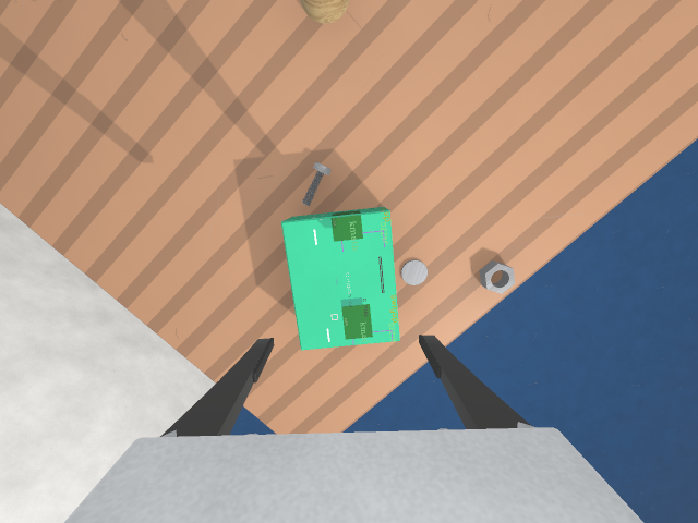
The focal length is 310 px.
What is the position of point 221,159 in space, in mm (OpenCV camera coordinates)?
(-84, -68, 209)

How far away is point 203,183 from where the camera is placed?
212 mm

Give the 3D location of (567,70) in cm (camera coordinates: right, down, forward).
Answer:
(13.6, -11.9, 19.6)

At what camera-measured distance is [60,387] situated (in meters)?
0.48

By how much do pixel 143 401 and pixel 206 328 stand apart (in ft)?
1.52

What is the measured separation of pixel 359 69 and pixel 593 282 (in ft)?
4.38

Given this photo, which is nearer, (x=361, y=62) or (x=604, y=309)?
(x=361, y=62)

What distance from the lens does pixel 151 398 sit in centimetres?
57.9

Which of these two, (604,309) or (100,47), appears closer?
(100,47)

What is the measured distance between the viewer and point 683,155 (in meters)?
1.06

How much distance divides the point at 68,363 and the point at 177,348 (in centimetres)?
44.0

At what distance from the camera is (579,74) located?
0.643 ft

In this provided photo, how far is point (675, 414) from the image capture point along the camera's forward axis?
128.7 centimetres

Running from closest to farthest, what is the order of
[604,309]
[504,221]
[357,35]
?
[357,35] → [504,221] → [604,309]

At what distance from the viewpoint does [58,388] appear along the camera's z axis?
1.571 feet

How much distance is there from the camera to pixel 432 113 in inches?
7.94

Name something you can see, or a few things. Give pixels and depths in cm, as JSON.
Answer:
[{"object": "box", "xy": [343, 277], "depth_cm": 18.7}, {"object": "nut", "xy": [502, 282], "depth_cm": 22.2}, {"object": "bolt", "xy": [315, 182], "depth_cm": 20.5}, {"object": "coin", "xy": [413, 272], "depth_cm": 22.3}]

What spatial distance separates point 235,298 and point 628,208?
4.560 feet
